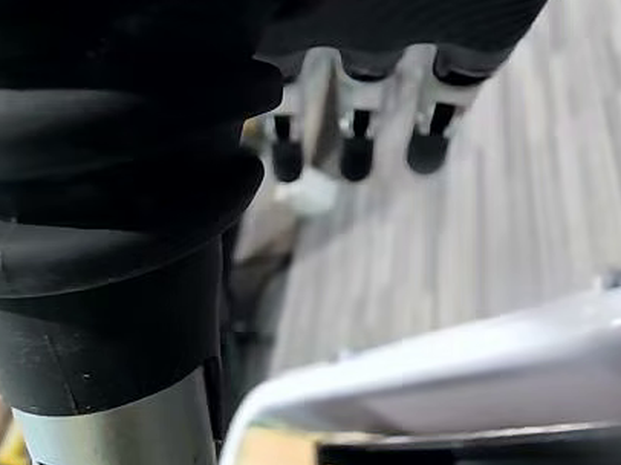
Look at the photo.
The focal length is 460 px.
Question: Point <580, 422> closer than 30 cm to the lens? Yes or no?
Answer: yes

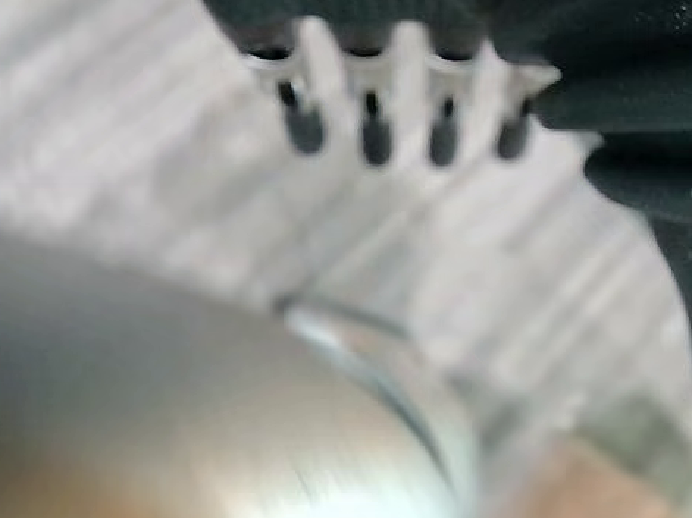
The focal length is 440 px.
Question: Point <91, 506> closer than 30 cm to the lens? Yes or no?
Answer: yes

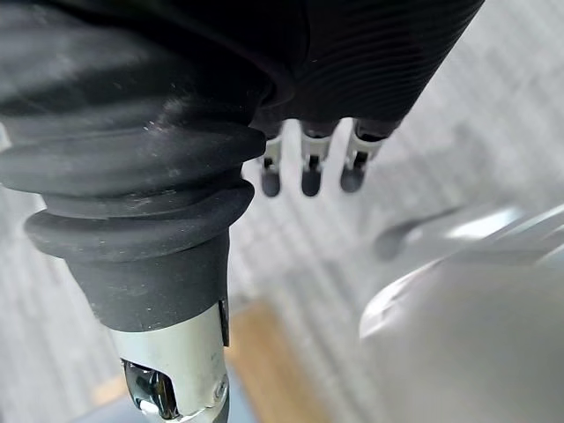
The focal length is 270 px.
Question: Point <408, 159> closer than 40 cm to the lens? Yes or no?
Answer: no

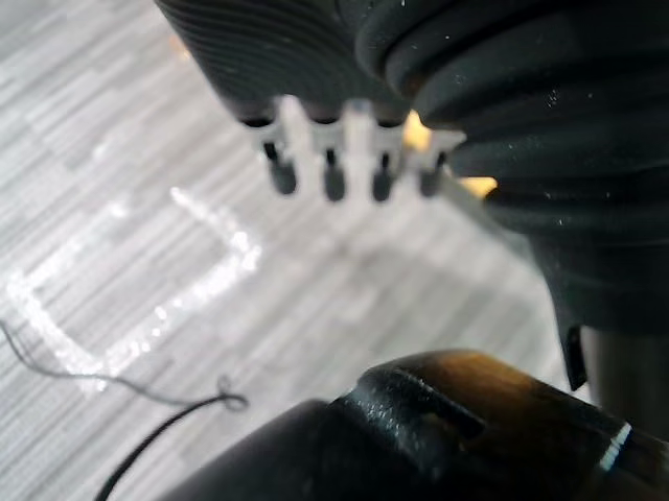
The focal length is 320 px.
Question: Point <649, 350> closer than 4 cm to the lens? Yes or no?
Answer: no

